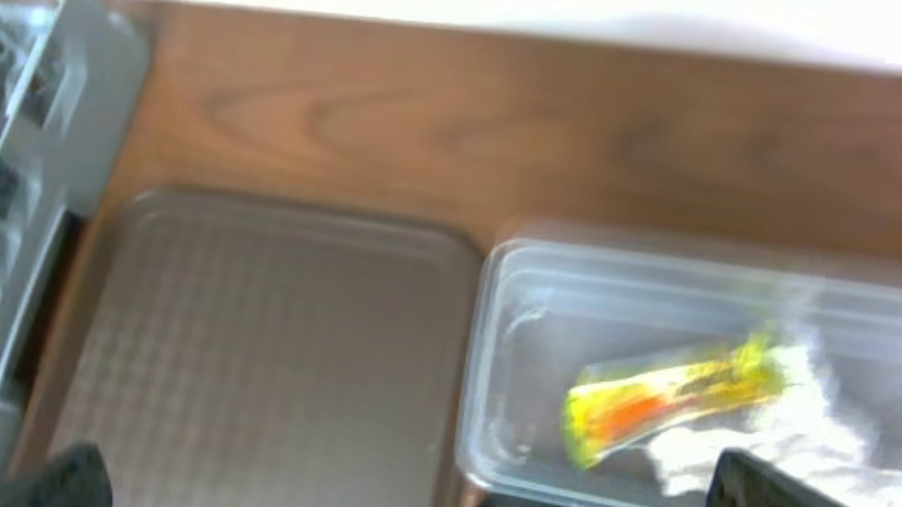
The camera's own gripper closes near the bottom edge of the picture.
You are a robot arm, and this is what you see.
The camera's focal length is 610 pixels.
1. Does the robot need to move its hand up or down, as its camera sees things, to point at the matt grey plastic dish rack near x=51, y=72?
Up.
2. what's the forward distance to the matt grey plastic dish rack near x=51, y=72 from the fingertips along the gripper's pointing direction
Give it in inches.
14.6 inches.
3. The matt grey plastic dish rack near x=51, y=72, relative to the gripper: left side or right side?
Left.
